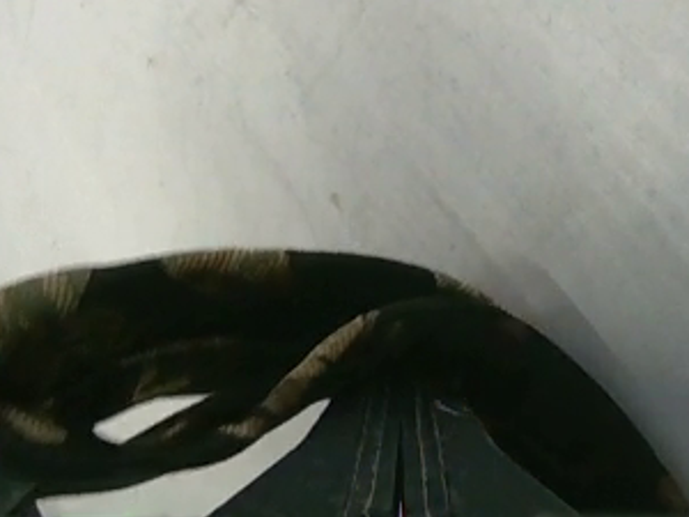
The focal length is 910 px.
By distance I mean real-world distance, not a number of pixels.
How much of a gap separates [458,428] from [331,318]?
0.116 ft

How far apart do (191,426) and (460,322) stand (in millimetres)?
40

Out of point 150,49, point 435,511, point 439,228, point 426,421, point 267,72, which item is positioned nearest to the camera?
point 435,511

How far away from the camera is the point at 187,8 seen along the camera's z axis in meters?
0.206

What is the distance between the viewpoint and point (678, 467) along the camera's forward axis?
13.0 centimetres

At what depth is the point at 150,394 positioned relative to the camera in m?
0.129

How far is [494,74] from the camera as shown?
5.49 inches

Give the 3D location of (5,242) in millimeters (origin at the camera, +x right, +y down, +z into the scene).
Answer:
(-126, -6, 347)

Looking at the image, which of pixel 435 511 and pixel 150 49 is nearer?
pixel 435 511

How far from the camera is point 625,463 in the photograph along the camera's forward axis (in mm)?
129

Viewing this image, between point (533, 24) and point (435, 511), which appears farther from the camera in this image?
point (533, 24)

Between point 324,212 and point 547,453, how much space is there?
72 millimetres

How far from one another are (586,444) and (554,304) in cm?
2.3

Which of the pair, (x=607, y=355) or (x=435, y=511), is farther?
(x=607, y=355)

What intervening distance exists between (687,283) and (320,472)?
0.060 meters

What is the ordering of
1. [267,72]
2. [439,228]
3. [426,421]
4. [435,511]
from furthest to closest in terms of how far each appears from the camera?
[267,72]
[439,228]
[426,421]
[435,511]

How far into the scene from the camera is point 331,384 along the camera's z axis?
121 mm

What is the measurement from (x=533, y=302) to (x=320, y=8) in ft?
0.226

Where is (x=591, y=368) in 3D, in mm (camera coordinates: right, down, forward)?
(38, 17, 139)

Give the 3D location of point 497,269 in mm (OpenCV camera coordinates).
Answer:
(26, 2, 150)

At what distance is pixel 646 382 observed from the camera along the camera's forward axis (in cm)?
13.1

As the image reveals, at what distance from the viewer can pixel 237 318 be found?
131mm

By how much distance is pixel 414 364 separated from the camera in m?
0.130
